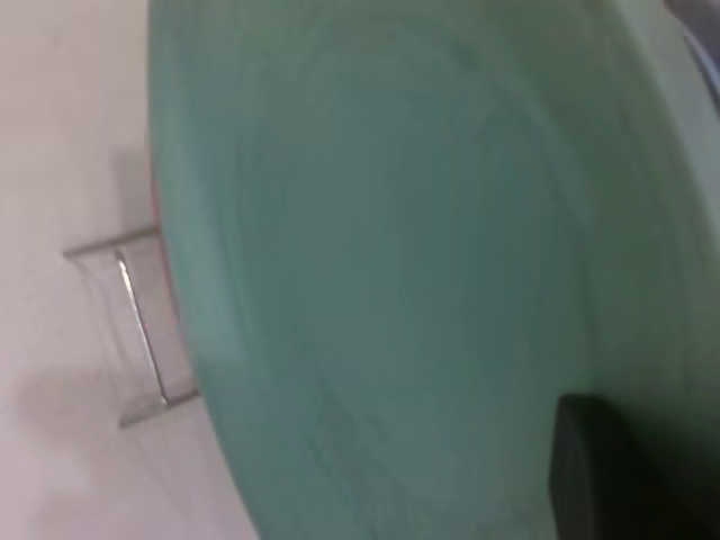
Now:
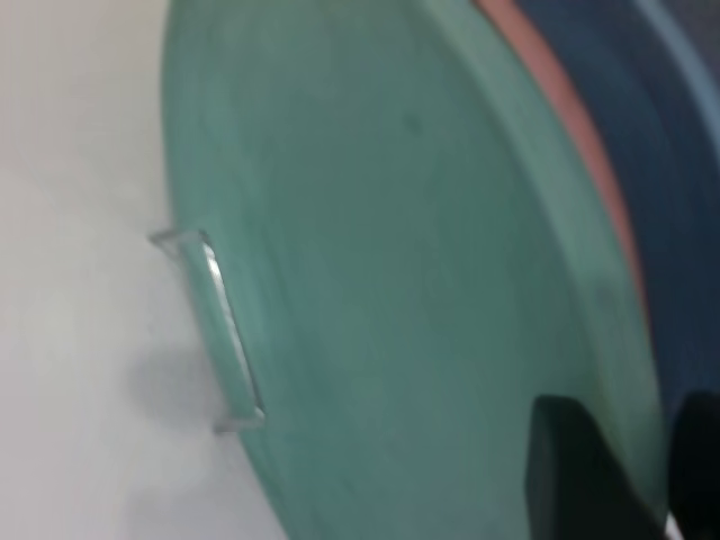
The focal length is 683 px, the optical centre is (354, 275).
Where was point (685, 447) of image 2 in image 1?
on the gripper
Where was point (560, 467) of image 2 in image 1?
on the gripper
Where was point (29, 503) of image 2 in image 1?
out of view
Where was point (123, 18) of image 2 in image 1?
[49, 59]
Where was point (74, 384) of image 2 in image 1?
out of view
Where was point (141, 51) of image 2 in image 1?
[66, 89]
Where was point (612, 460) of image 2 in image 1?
on the gripper
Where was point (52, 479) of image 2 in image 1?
out of view
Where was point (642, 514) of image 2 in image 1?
on the gripper
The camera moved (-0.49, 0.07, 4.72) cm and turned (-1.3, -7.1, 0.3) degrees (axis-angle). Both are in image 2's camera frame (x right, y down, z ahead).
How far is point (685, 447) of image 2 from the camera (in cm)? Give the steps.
Same point in image 1: it moves with the camera, so can't triangulate
Depth ≈ 12.3 cm
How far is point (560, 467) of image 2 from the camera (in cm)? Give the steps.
Same point in image 1: it moves with the camera, so can't triangulate
Depth ≈ 10.0 cm
